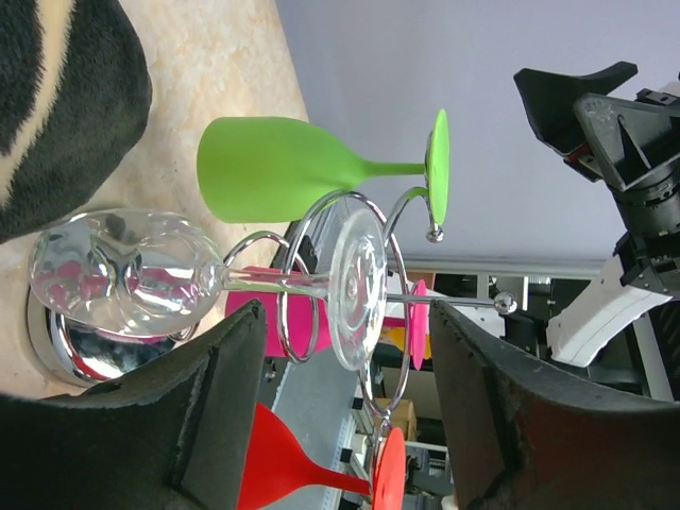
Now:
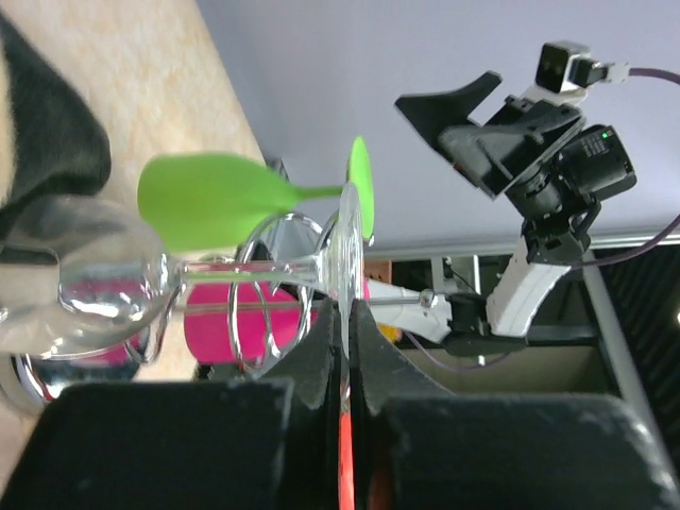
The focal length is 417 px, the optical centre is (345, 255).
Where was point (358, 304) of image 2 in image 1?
moved
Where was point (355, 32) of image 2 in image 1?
[429, 26]
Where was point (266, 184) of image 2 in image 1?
[332, 155]
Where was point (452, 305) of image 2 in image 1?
[506, 322]
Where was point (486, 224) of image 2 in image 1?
[542, 245]
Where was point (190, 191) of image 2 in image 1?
[251, 155]
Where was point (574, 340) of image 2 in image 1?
[614, 384]
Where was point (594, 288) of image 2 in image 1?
[641, 331]
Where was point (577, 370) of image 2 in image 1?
hidden
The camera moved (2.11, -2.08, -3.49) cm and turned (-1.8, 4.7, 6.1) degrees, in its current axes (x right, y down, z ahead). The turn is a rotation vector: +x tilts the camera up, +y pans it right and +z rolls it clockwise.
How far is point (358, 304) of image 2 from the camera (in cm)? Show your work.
In image 1: it moved, so can't triangulate
Depth ~ 13.8 cm
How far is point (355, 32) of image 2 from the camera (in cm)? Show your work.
In image 1: (429, 26)
Lens distortion: small
With the camera's turn undone = (429, 26) rotated by (1.8, -4.7, -6.1) degrees = (370, 5)
Parallax in y = 5 - 32 = -27 px
Pixels from centre = 5 - 255 = -250 px
Depth = (focal length * move down - pixels from centre * move ahead) / parallax = (417 * (-2.08) - (-250) * (-3.49)) / (-27) = (-867.36 - 872.5) / (-27) = -1739.86 / (-27) = 64.4 cm
